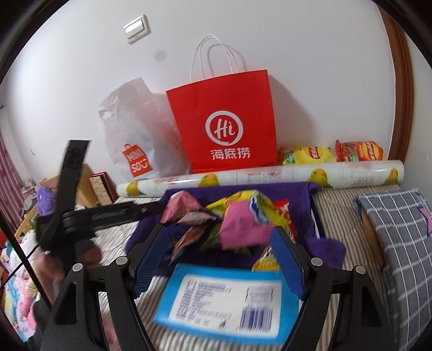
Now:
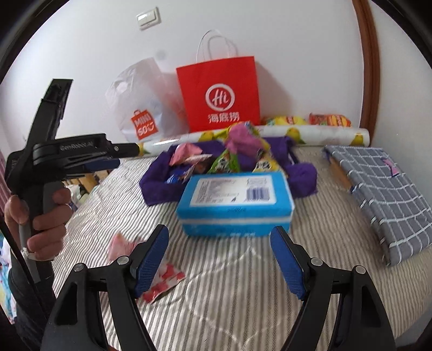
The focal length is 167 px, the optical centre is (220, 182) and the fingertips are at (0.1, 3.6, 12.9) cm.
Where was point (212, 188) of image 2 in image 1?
[198, 298]
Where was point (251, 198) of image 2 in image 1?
[246, 324]
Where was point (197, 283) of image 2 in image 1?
out of view
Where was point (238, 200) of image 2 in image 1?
[229, 326]
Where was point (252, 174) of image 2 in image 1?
[256, 275]
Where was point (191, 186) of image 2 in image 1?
[174, 282]
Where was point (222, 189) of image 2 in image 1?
[211, 304]
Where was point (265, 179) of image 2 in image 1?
[272, 292]
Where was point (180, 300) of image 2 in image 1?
out of view
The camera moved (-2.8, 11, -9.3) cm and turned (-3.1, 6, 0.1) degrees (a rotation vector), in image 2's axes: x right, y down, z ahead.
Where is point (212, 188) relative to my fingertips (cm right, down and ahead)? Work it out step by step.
Same point in image 1: (198, 298)
Lens distortion: too large to triangulate
Depth ≈ 24.7 cm
Right of the camera = (x − centre x) × depth / focal length = (212 − 220) × 24.7 / 167 = -1.2 cm
Down from the camera = (y − centre y) × depth / focal length = (188 − 182) × 24.7 / 167 = 0.9 cm
Offset = (right, down, depth) − fingertips = (-1.2, 0.9, 24.7) − (0.1, 3.6, 12.9) = (-1.3, -2.7, 11.8) cm
Between the fingers? no
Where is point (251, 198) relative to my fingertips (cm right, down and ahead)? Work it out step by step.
Same point in image 1: (246, 324)
Lens distortion: too large to triangulate
Depth ≈ 21.9 cm
Right of the camera = (x − centre x) × depth / focal length = (251 − 220) × 21.9 / 167 = 4.1 cm
Down from the camera = (y − centre y) × depth / focal length = (198 − 182) × 21.9 / 167 = 2.1 cm
Offset = (right, down, depth) − fingertips = (4.1, 2.1, 21.9) − (0.1, 3.6, 12.9) = (4.0, -1.5, 9.0) cm
Between the fingers? no
